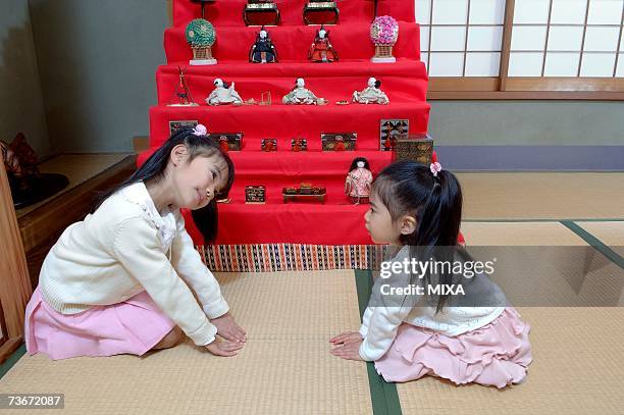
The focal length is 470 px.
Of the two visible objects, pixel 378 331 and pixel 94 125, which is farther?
pixel 94 125

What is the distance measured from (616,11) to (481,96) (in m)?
1.43

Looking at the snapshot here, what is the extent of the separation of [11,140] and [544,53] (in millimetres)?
4679

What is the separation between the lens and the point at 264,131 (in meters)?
2.71

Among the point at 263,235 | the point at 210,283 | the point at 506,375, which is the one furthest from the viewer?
the point at 263,235

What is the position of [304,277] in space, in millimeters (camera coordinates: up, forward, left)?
(-347, 2311, 38)

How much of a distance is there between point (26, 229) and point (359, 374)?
2.01m

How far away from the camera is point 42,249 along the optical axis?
2596 mm

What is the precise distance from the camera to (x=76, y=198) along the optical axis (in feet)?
10.3

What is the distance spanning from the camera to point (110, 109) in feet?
13.9

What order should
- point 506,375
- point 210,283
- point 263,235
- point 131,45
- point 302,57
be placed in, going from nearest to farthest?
point 506,375
point 210,283
point 263,235
point 302,57
point 131,45

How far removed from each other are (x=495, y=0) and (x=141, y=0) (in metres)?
3.06

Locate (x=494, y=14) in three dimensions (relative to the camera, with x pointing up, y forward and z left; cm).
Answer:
(172, 418, -162)

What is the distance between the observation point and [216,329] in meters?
1.78

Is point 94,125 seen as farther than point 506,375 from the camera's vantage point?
Yes

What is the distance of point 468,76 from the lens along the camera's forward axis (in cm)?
433

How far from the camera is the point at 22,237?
252 centimetres

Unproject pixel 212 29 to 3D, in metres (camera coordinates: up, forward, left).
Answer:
(1.07, 2.81, 0.60)

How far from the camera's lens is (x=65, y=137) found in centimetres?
432

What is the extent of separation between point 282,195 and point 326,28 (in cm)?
113

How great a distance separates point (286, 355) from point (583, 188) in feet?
10.2

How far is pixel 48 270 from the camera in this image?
1.71m

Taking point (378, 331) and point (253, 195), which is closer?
point (378, 331)
